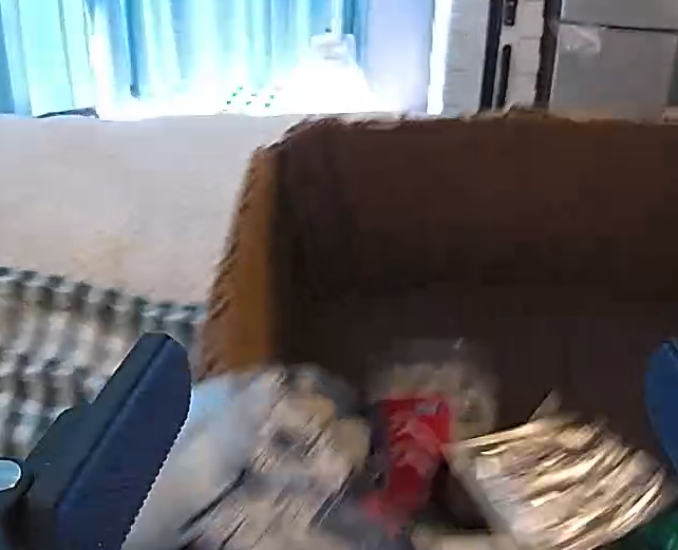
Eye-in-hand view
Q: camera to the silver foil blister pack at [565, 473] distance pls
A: About 24.6 cm.
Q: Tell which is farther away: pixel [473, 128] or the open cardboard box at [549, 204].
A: The open cardboard box at [549, 204].
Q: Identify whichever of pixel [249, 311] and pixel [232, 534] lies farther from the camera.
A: Pixel [249, 311] is the more distant one.
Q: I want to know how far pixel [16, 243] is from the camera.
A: 40.3 cm, roughly.
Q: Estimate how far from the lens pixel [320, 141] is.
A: Depth: 24.5 cm.
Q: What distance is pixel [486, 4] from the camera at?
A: Estimated at 156.4 cm.
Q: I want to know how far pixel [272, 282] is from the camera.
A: Roughly 26.4 cm from the viewpoint.
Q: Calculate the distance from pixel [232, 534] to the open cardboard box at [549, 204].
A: The distance is about 19.4 cm.
